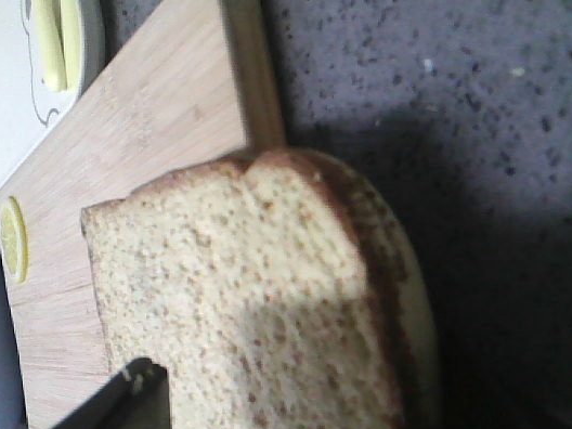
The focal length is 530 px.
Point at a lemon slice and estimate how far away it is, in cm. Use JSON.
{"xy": [10, 221], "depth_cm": 35.7}
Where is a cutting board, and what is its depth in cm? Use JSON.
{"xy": [185, 96], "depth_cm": 18.0}
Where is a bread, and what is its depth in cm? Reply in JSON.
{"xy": [236, 276], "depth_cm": 13.7}
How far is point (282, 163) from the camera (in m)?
0.120
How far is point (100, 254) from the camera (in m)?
0.203
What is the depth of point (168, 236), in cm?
16.1
